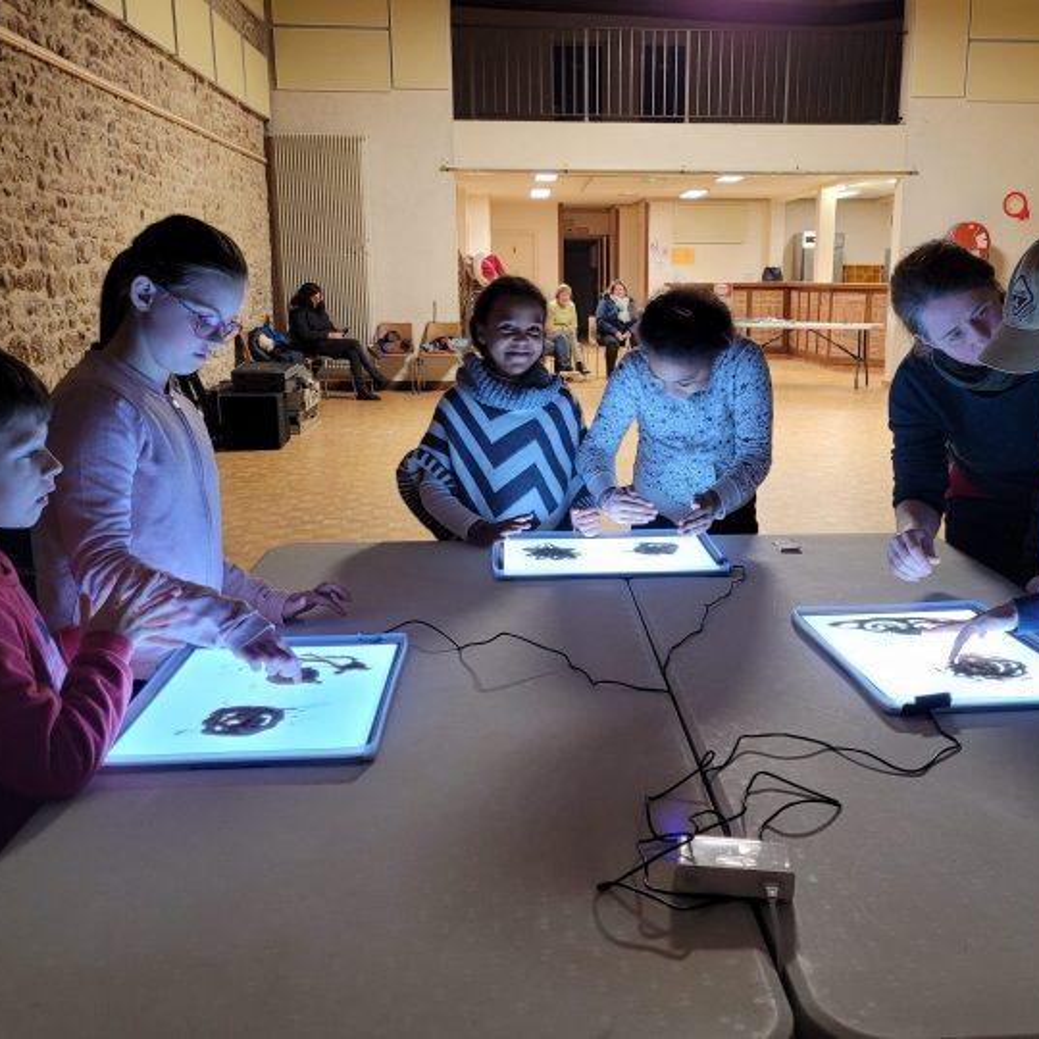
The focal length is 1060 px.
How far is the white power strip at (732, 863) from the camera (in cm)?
106.9
